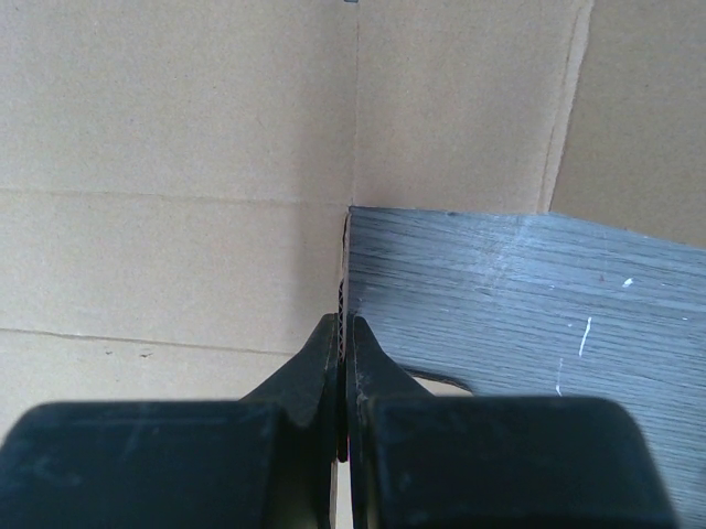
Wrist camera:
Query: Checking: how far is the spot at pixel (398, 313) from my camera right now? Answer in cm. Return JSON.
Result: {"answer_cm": 16.4}
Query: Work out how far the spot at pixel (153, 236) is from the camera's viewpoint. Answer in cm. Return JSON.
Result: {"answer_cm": 16.1}
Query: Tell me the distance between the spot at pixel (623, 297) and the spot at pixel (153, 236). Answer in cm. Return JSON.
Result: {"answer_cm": 17.2}
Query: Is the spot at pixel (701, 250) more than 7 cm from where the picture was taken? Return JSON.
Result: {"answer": true}
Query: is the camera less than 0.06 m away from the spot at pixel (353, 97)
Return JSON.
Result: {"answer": false}
